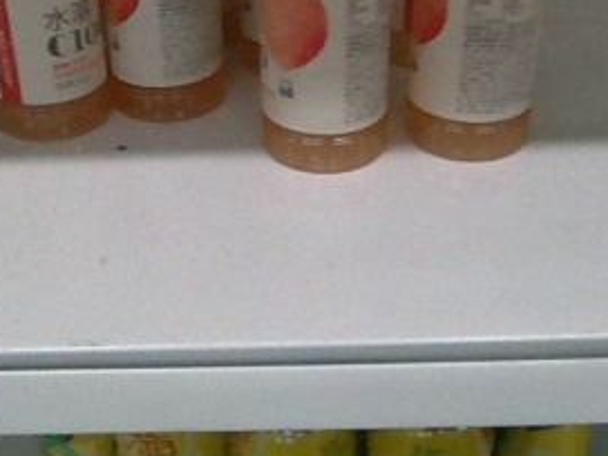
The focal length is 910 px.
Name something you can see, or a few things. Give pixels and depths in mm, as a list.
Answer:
- shelf (430, 247): 391 mm

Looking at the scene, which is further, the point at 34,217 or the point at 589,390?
the point at 34,217

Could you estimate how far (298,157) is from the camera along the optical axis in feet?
1.421

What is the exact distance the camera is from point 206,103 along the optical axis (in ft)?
1.556

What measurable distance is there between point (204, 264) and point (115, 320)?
0.155 feet

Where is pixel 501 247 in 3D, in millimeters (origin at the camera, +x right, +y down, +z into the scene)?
(84, 8, 391)

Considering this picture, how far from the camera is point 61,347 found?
0.337 m

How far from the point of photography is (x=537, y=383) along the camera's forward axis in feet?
1.153

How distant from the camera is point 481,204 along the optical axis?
0.417 meters

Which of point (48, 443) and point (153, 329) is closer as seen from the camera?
point (153, 329)

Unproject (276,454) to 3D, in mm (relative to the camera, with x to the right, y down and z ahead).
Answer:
(-14, 113, 461)

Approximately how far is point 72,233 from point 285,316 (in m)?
0.108

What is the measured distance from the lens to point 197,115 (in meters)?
0.475

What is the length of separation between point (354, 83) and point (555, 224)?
0.357ft

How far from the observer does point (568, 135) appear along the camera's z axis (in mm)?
468

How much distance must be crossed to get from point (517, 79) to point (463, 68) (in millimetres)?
28

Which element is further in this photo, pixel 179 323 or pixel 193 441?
pixel 193 441

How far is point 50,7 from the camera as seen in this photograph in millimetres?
415
